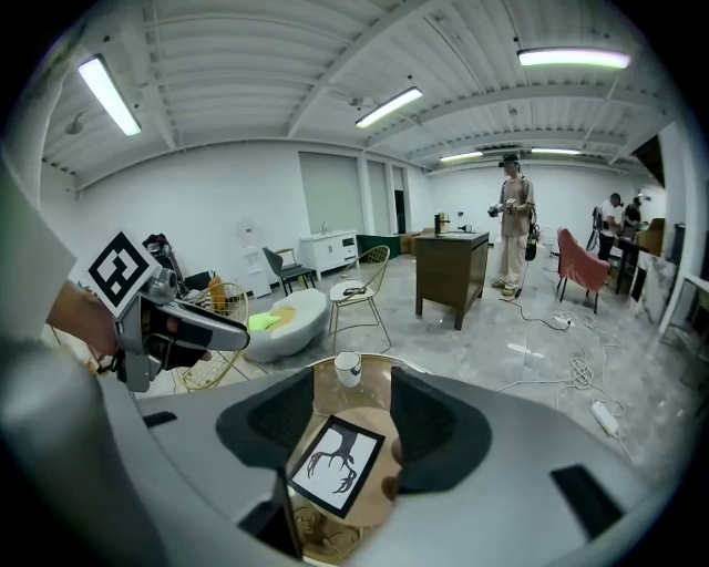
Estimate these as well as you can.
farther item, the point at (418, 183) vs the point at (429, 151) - The point at (418, 183)
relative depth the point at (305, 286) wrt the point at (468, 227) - 1.15 meters
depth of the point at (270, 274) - 2.79 meters
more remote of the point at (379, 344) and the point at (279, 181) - The point at (279, 181)
